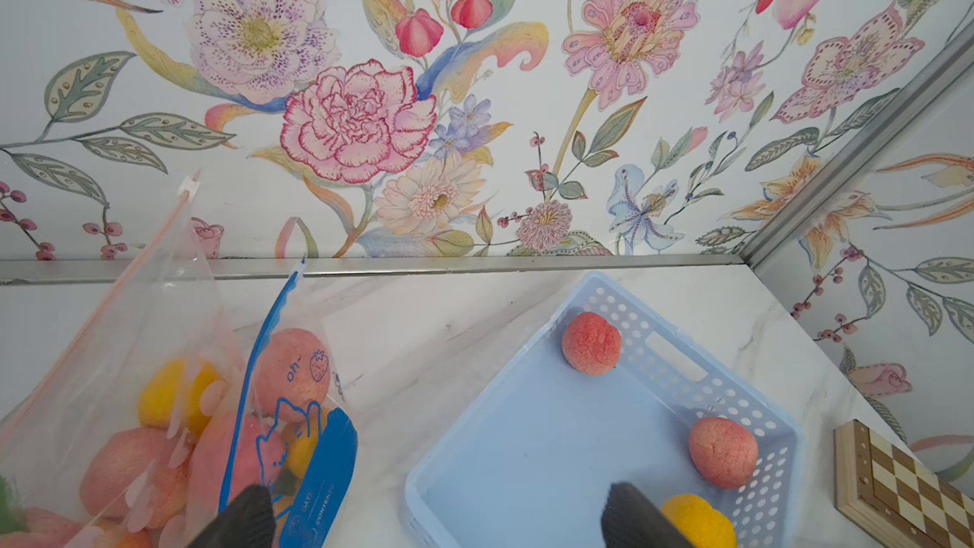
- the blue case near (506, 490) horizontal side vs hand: right
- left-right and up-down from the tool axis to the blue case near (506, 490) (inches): 2 to the right, 10 down
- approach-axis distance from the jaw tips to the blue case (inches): 8
